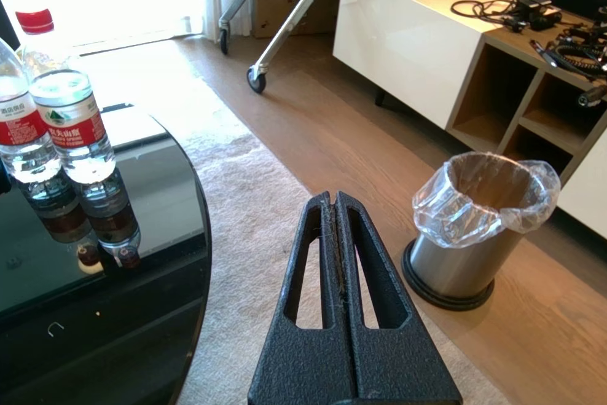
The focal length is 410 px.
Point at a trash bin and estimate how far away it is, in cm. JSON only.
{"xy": [462, 212], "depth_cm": 73.6}
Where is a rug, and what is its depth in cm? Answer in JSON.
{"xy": [255, 194], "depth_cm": 117.5}
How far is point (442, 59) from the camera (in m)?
1.187
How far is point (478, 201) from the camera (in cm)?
91.3
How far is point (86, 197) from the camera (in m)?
0.500
